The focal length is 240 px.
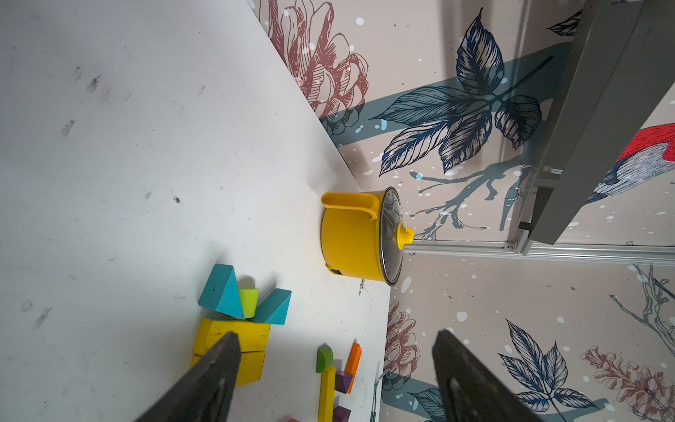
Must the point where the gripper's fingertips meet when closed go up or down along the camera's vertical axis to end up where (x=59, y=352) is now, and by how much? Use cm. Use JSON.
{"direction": "down", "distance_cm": 4.1}

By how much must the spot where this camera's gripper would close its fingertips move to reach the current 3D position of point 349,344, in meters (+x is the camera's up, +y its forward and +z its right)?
(-0.251, 0.457, 0.032)

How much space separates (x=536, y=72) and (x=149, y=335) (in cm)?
57.2

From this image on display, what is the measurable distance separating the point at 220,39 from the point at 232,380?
0.320 metres

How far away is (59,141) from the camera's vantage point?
0.161 m

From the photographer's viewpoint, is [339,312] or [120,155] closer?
[120,155]

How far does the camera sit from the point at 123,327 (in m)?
0.187

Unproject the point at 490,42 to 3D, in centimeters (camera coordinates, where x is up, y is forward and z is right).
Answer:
(21.9, 33.7, 21.9)

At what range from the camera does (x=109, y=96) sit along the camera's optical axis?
7.27 inches

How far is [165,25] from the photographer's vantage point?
0.728ft

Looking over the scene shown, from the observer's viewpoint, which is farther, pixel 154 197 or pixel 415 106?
pixel 415 106

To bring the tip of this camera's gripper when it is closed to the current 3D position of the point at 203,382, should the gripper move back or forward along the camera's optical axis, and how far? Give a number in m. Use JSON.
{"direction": "back", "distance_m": 0.025}

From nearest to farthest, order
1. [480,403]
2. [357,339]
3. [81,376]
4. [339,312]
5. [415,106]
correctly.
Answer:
[480,403] → [81,376] → [415,106] → [339,312] → [357,339]

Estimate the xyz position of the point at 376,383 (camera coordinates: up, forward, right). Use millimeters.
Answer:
(-492, 702, 119)

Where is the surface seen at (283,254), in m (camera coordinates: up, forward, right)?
(-0.068, 0.357, -0.079)

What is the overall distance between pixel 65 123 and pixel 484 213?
32.95 inches

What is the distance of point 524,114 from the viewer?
0.422m

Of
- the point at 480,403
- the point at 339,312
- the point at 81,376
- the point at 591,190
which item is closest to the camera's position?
the point at 480,403

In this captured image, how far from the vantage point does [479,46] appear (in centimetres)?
34.5

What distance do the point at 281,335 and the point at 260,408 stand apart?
0.269 feet

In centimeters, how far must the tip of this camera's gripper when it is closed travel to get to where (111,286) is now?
19.3

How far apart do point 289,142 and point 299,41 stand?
0.151m

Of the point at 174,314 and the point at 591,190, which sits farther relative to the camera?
the point at 591,190

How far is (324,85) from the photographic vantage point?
0.439m

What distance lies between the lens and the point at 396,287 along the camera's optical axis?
936 mm

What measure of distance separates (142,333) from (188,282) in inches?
1.90

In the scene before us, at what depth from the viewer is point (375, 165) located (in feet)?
2.015
